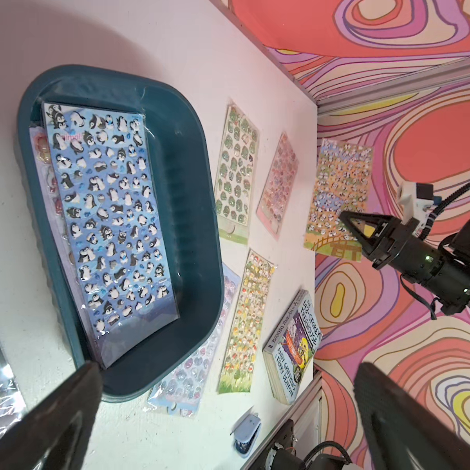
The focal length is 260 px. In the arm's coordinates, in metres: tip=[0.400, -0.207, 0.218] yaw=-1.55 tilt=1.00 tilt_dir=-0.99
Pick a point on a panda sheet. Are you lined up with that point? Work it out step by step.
Panda sheet: pixel (336, 183)
Where the gripper would land if lowered straight down: (63, 309)
Error right in the image: about 0.412 m
Error up in the image: about 0.127 m
Image right, in the arm's axes = (cos(yaw), sin(yaw)) = (cos(-1.55), sin(-1.55)) = (0.021, -1.000)
Image up, in the arm's axes = (-sin(yaw), cos(yaw)) = (1.000, 0.021)
Move = error right * image right + error up * image up = 0.412 * (0.021, -1.000) + 0.127 * (1.000, 0.021) = (0.136, -0.409) m
New position = tip + move = (0.400, -0.207) + (0.136, -0.409) = (0.536, -0.616) m
Length of the move = sqrt(0.136^2 + (-0.409)^2) = 0.431 m
Lined up (within 0.02 m)? 0.431 >= 0.02, so no
